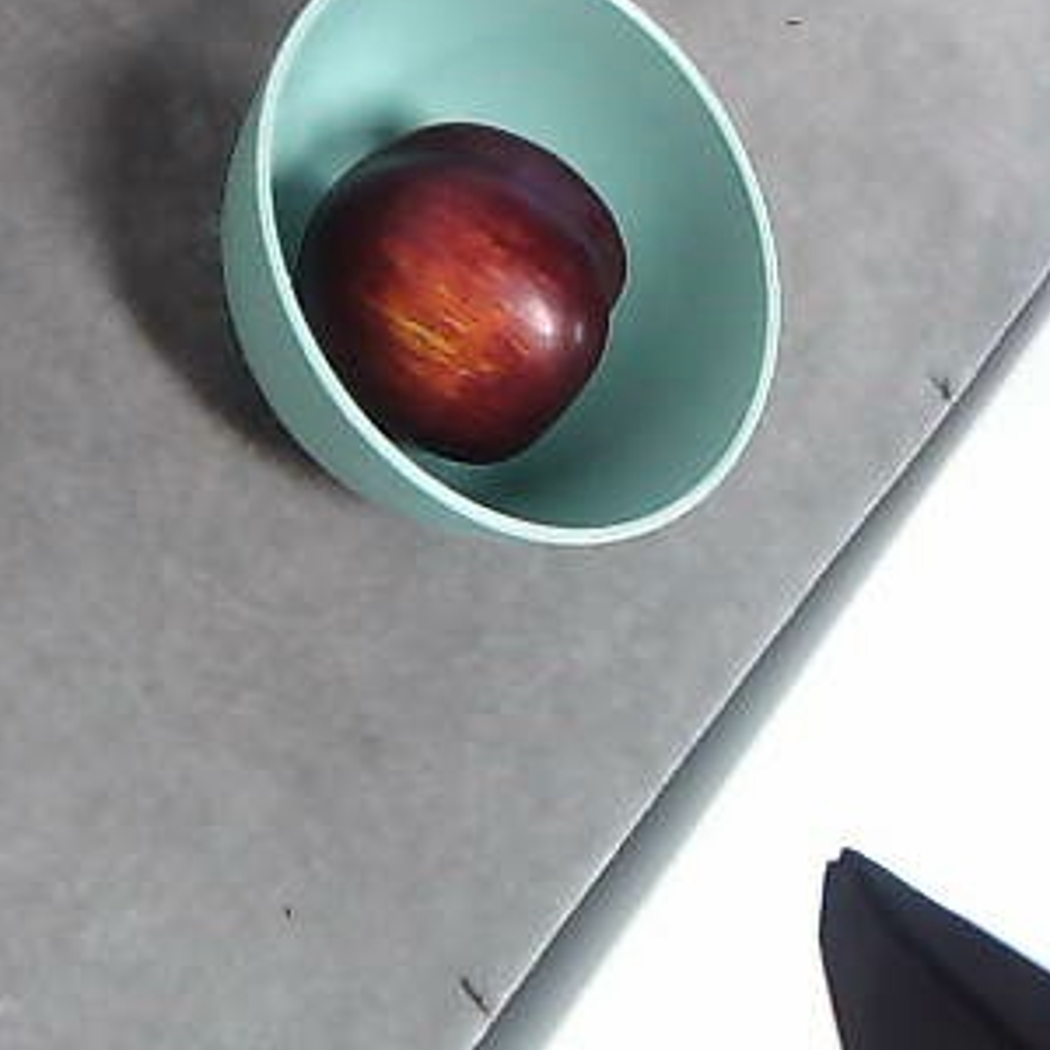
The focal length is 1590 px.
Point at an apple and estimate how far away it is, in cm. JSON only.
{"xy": [456, 257], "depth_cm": 29.0}
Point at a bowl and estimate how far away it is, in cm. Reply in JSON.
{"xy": [442, 26], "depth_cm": 33.0}
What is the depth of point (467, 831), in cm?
33.2
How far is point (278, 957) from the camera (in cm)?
30.5
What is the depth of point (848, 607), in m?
0.401
